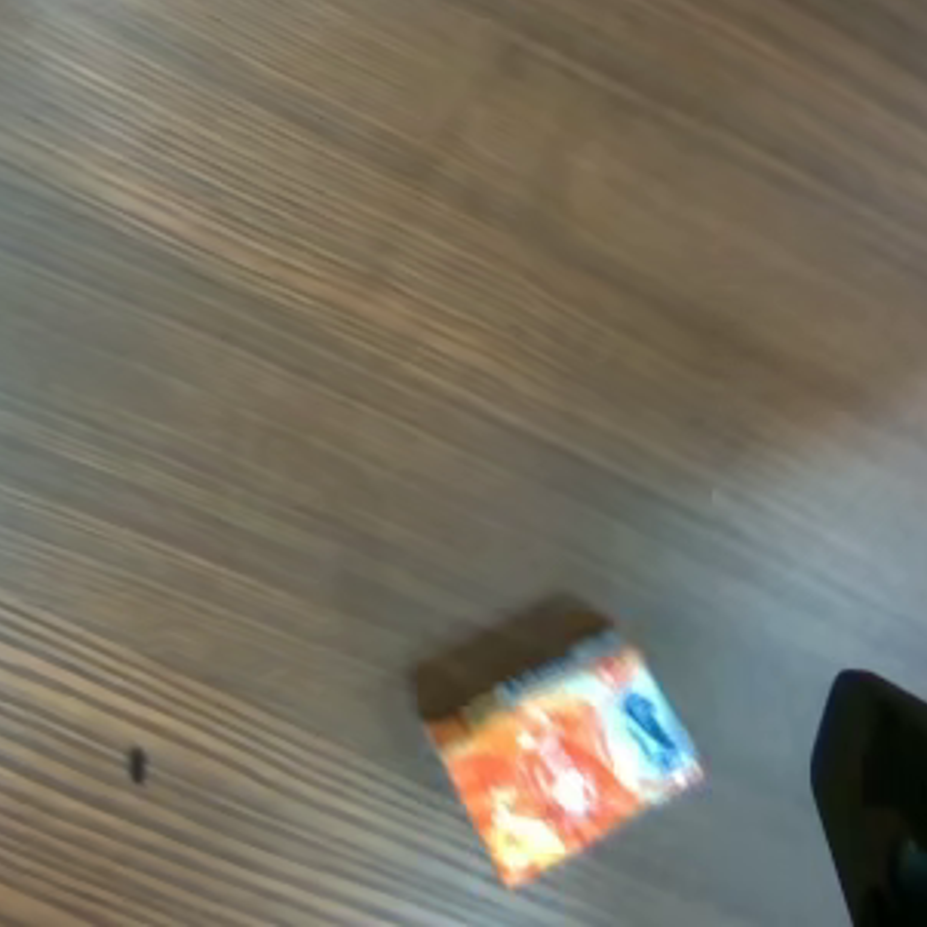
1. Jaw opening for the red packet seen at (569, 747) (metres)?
0.070
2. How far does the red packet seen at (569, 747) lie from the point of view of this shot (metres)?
0.306
